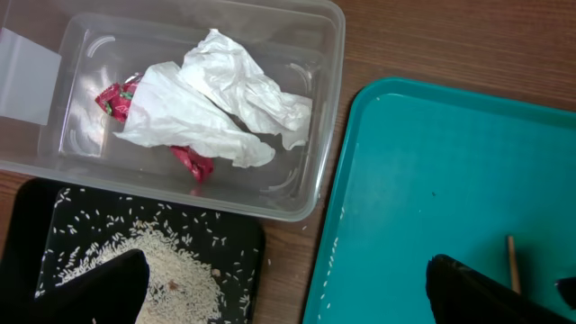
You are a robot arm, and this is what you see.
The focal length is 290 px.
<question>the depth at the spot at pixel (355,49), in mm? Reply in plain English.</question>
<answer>It's about 344 mm away.</answer>
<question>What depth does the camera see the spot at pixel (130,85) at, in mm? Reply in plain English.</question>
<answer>Roughly 306 mm from the viewpoint.</answer>
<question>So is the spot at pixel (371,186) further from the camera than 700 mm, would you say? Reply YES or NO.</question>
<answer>NO.</answer>
